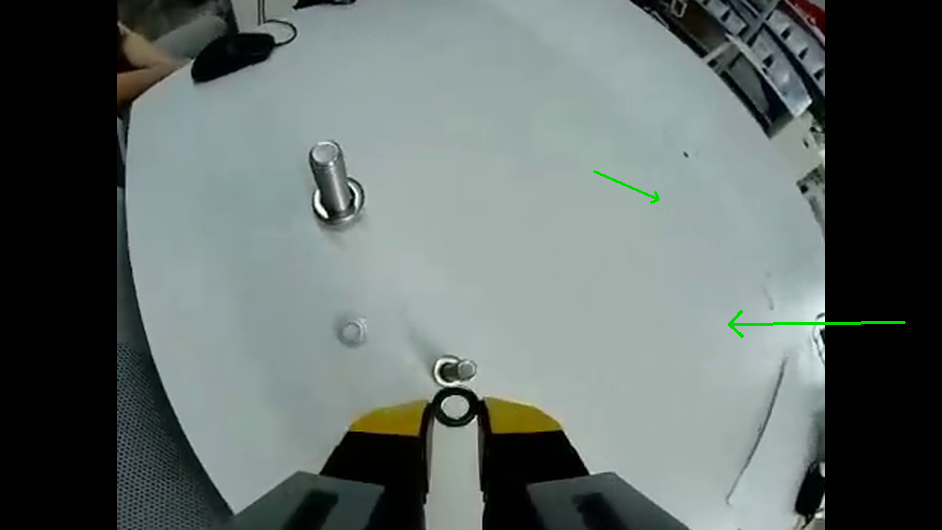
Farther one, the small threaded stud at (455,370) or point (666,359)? point (666,359)
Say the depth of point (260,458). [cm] 14.5 centimeters
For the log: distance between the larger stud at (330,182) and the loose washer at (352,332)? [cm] 9.4 centimeters
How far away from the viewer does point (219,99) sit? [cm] 22.5 centimeters
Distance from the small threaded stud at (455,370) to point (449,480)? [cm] 7.6 centimeters
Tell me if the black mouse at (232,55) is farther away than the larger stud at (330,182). yes
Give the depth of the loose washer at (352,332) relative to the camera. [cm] 18.9 centimeters
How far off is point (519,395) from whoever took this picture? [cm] 19.9 centimeters
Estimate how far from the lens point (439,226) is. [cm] 22.7 centimeters
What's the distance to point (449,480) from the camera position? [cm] 17.0 centimeters
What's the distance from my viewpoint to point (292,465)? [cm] 15.0 centimeters
